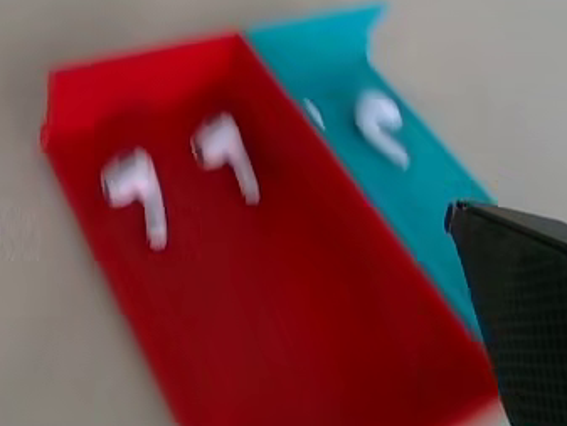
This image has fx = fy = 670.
Question: Is it the case that the point at column 39, row 135 is closer to the camera than the point at column 392, row 127?
Answer: Yes.

Question: Determine whether the point at column 345, row 37 is positioned at a distance of less than 0.64 meters from the camera.
Answer: Yes.

Question: What distance is the point at column 158, row 310 from the camera at? Round it.
Answer: 0.20 meters.

Question: What distance is the point at column 41, row 147 from the camera at? Round it.
Answer: 0.22 meters.

Question: I'm wondering how far the point at column 392, row 127 is from the point at column 39, row 135. Round it.
Answer: 0.14 meters.

Question: How much distance separates the camera from the point at column 111, row 191? Round it.
Answer: 0.21 meters.

Question: What's the camera's distance to the point at column 212, row 202? Round it.
Answer: 0.23 meters.

Question: Find the real distance, not the image one, between the point at column 158, row 310 and the point at column 41, row 147. Round it.
Answer: 0.07 meters.

